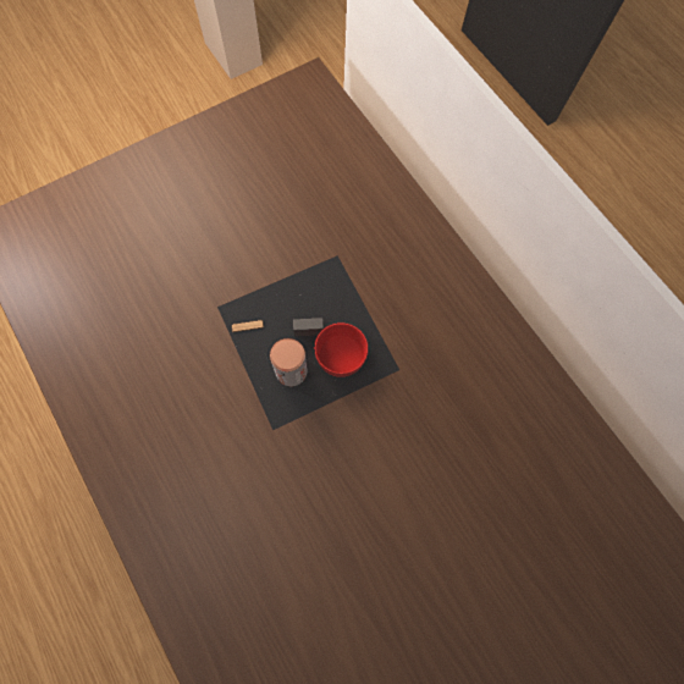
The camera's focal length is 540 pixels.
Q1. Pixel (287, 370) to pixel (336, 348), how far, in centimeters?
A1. 17.1

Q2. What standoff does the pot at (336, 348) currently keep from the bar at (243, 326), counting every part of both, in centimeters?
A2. 12.9

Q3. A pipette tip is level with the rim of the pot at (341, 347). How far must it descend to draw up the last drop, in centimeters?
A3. 5.2

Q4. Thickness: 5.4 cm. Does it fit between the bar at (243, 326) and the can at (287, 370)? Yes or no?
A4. yes

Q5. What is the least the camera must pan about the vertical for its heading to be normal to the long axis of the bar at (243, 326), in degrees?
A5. 10

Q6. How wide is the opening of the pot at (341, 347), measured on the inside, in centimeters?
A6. 10.4

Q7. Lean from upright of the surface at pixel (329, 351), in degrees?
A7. 89

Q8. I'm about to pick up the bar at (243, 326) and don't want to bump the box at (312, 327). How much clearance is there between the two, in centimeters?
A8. 6.7

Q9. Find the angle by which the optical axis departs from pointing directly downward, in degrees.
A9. 19

